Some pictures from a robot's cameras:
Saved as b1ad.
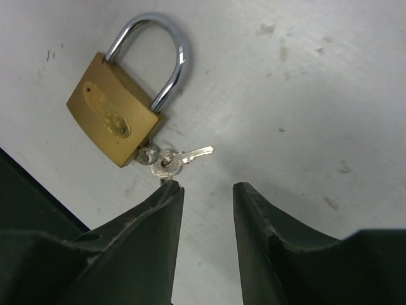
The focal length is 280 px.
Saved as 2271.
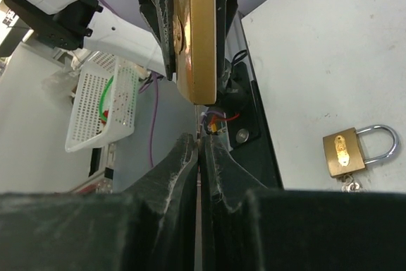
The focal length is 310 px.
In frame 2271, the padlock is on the right.
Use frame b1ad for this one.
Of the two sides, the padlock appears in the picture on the left.
